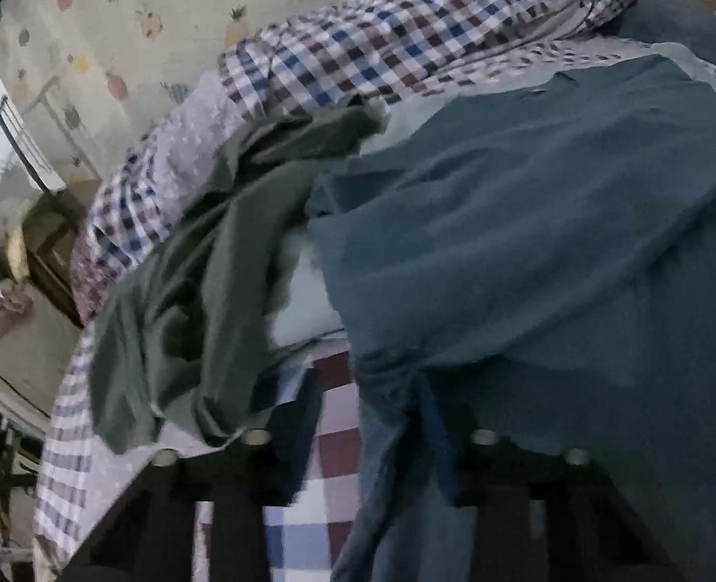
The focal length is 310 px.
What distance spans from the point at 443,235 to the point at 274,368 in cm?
11.7

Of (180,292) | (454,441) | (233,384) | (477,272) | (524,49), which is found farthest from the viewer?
(524,49)

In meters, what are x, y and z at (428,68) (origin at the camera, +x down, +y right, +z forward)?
(-0.394, 0.122, 0.441)

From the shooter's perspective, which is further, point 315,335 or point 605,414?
point 315,335

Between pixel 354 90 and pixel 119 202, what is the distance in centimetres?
49.8

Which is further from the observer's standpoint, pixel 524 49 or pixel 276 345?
pixel 524 49

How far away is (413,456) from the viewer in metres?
0.106

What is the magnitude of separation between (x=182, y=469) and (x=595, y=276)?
16.5 cm

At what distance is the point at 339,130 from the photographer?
288 millimetres

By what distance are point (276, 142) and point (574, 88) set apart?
31.2 cm

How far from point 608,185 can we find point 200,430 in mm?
241

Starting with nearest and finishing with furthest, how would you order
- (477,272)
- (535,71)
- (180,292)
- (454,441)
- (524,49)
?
1. (454,441)
2. (477,272)
3. (180,292)
4. (535,71)
5. (524,49)

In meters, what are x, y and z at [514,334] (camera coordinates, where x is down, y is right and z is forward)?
(0.017, 0.062, 0.114)

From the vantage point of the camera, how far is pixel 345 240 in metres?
0.153

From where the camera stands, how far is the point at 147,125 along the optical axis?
31.53 inches

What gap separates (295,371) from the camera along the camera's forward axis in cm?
16.8

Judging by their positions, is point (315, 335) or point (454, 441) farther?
point (315, 335)

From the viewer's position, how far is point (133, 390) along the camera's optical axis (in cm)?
19.7

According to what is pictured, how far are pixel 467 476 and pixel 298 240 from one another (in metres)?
0.164

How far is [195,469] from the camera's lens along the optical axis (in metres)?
0.066

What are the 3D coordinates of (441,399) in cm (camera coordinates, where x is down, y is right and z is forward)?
(3.3, 2.5, 8.9)

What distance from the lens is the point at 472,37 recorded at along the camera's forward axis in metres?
0.404

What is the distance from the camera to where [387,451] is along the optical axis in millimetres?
106
